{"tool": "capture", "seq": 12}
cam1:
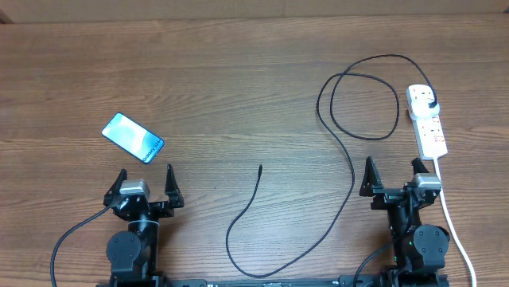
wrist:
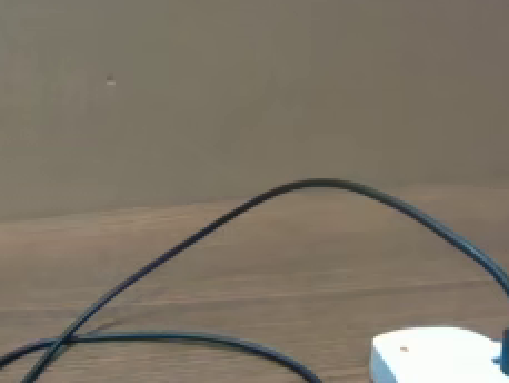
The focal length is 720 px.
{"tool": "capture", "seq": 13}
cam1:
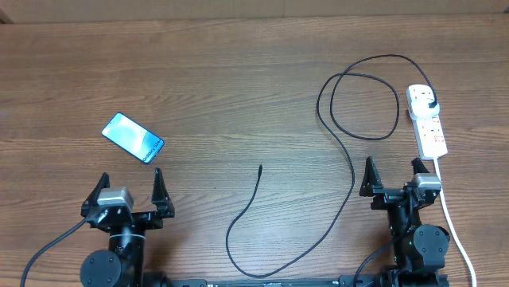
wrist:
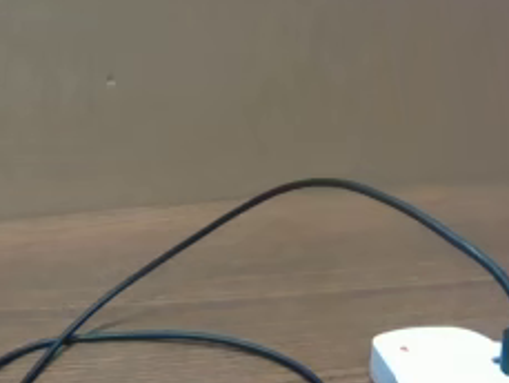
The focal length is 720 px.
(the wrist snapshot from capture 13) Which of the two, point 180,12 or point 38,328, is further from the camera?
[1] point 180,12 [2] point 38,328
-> [1] point 180,12
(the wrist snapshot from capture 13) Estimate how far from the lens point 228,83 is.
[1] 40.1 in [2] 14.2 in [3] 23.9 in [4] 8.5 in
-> [3] 23.9 in
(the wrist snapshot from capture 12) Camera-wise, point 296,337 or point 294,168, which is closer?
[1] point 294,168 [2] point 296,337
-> [2] point 296,337
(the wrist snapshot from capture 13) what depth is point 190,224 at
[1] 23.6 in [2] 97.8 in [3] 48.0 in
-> [1] 23.6 in
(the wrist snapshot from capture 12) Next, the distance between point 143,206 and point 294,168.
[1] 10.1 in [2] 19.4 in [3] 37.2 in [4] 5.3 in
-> [4] 5.3 in
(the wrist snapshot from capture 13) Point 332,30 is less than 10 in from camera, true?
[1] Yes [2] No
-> [2] No
